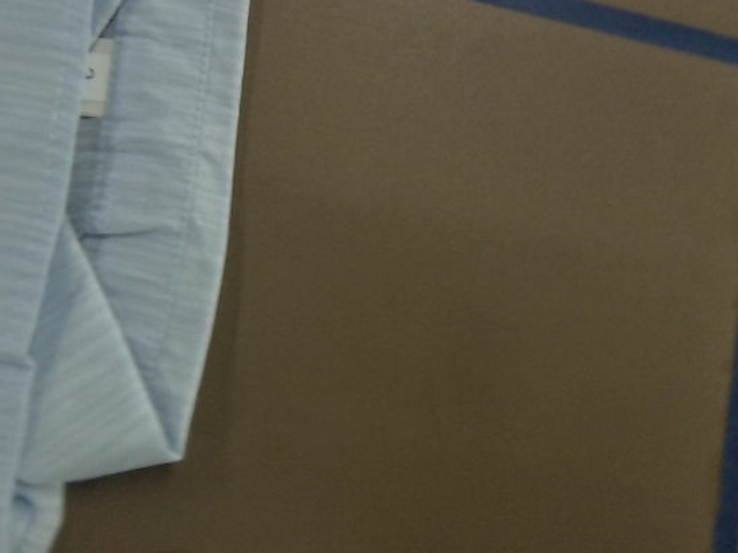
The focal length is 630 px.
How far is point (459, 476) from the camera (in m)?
0.202
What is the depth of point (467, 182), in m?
0.210
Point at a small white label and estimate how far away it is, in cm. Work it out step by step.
Pixel: (95, 79)
Edge pixels: (93, 118), (103, 38)
Size in pixels = √((103 − 93)² + (118 − 38)²) = 81 px
Actual size ≈ 2.6 cm
Distance from the camera = focal length × actual size ÷ size in pixels = 630 × 2.6 ÷ 81 = 20.2 cm
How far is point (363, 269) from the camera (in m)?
0.203
